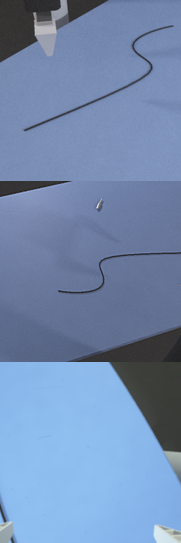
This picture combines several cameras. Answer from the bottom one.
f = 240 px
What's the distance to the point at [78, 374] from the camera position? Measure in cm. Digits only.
25.2
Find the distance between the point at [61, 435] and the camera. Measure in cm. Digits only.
25.4
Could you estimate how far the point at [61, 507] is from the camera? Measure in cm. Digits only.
25.6
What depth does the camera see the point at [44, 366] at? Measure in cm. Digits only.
25.1
